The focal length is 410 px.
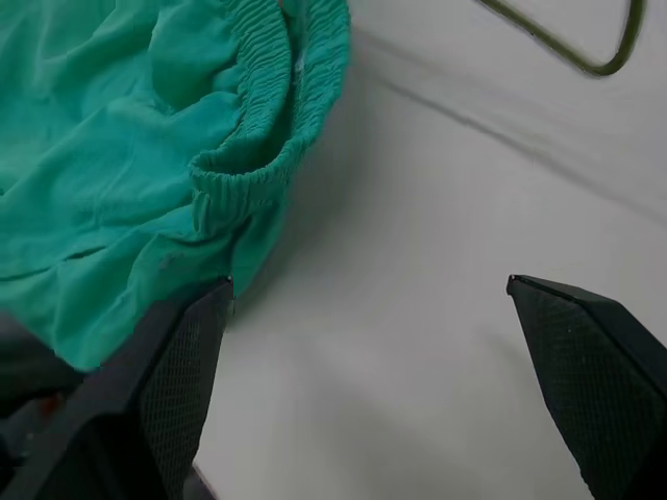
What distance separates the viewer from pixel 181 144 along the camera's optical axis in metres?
0.171

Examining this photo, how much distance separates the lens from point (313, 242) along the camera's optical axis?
6.77 inches

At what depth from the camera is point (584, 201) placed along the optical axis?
0.169 metres

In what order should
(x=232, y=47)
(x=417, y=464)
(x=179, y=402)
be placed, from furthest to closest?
(x=232, y=47)
(x=417, y=464)
(x=179, y=402)

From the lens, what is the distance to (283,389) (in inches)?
5.70

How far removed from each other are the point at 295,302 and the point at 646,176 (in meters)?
0.157

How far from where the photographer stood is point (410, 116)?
7.62 inches

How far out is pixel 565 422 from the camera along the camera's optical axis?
0.256 ft

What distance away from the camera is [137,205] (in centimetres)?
17.0

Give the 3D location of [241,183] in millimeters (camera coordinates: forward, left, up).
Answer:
(123, 27, 20)

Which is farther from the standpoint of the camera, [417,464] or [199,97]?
[199,97]

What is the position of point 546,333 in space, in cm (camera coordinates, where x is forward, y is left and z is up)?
(8.6, -4.6, -1.7)

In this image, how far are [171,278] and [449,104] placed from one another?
0.484ft

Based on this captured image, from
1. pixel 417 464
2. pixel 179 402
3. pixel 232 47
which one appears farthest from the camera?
pixel 232 47

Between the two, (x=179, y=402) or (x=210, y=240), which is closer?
(x=179, y=402)

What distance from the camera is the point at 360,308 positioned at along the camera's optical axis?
0.157m

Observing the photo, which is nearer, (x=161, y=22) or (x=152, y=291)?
(x=152, y=291)

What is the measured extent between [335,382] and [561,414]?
0.079 meters

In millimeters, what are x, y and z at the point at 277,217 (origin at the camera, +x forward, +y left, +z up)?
(159, 21, 13)

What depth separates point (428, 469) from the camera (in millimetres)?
125

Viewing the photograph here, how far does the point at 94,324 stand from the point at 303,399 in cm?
8.8

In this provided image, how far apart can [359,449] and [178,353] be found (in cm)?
8.7

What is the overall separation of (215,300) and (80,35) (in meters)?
0.224
